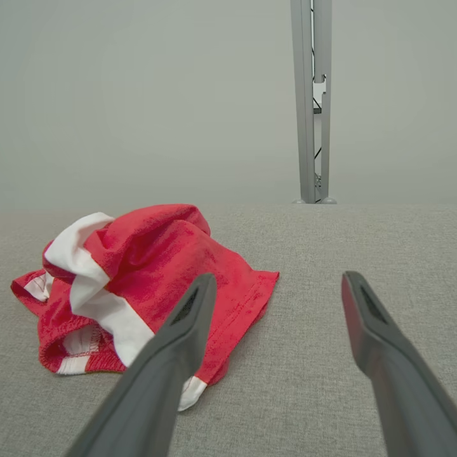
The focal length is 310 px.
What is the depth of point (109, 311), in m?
0.204
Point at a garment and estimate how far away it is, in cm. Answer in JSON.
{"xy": [124, 262], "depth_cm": 21.3}
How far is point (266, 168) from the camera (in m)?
0.740
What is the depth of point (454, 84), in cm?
60.0
